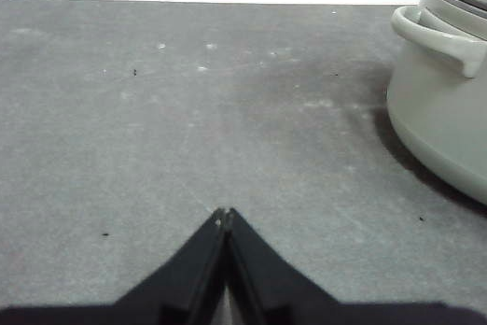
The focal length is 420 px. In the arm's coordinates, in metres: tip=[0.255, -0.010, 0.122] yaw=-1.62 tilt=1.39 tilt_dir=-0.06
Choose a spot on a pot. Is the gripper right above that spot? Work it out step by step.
Pot: pixel (461, 99)
Going straight down, the gripper lands: below the image
Gap right in the image ≈ 0.158 m
Gap up in the image ≈ 0.158 m
Image right, in the arm's axes = (cos(yaw), sin(yaw)) = (cos(-1.62), sin(-1.62)) = (-0.049, -0.999)
Image up, in the arm's axes = (-sin(yaw), cos(yaw)) = (0.999, -0.049)
Move = gap right × image right + gap up × image up = 0.158 × (-0.049, -0.999) + 0.158 × (0.999, -0.049) = (0.150, -0.166) m
Target = tip + move = (0.255, -0.010) + (0.150, -0.166) = (0.405, -0.176) m
Distance to move = √(0.150² + (-0.166)²) = 0.224 m
Lined up (within 0.02 m)? 0.224 ≥ 0.02, so no
